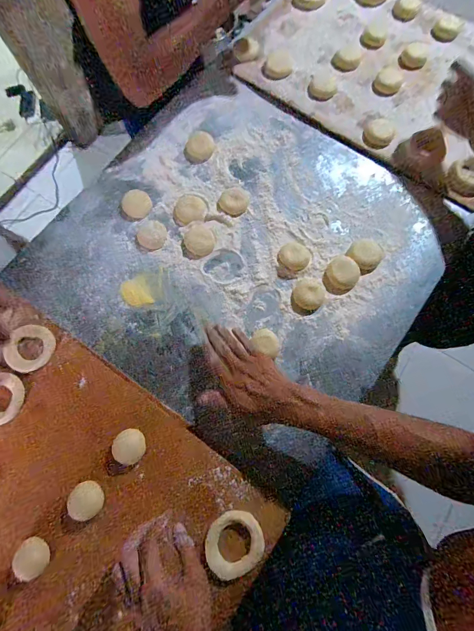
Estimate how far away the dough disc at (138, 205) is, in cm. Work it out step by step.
Endpoints: (120, 205), (152, 205)
Actual size ≈ 6.0 cm
Size in the image = 152 - 120 = 32 px
Focal length ≈ 310 px
Depth = focal length · actual size / size in the image = 310 · 6.0 / 32 = 58.1 cm
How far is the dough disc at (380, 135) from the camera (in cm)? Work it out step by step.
Endpoints: (362, 133), (395, 133)
Actual size ≈ 6.3 cm
Size in the image = 395 - 362 = 33 px
Depth = focal length · actual size / size in the image = 310 · 6.3 / 33 = 59.2 cm
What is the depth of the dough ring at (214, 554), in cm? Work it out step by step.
Endpoints: (232, 509), (232, 580)
Actual size ≈ 9.5 cm
Size in the image = 580 - 509 = 71 px
Depth = focal length · actual size / size in the image = 310 · 9.5 / 71 = 41.5 cm
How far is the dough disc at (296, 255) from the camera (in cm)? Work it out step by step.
Endpoints: (280, 248), (308, 265)
Actual size ≈ 5.7 cm
Size in the image = √((308 - 280)² + (265 - 248)²) = 33 px
Depth = focal length · actual size / size in the image = 310 · 5.7 / 33 = 53.5 cm
